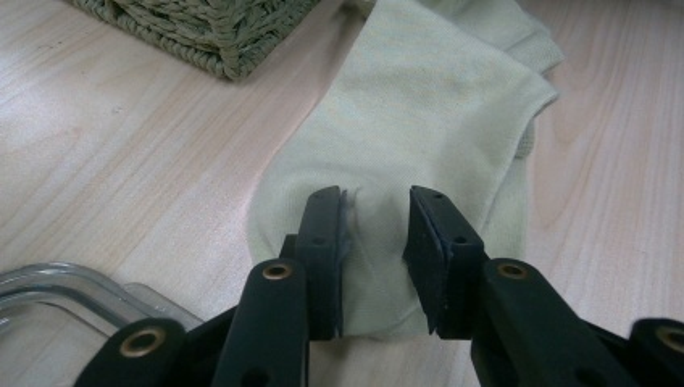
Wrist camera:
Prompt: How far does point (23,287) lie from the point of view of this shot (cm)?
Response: approx. 9.8cm

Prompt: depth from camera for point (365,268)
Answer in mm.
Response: approx. 95mm

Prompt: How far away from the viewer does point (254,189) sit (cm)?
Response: approx. 11.8cm

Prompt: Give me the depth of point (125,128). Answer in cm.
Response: approx. 12.7cm

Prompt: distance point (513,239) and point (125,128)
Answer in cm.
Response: approx. 13.9cm

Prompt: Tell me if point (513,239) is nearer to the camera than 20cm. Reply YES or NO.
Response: YES

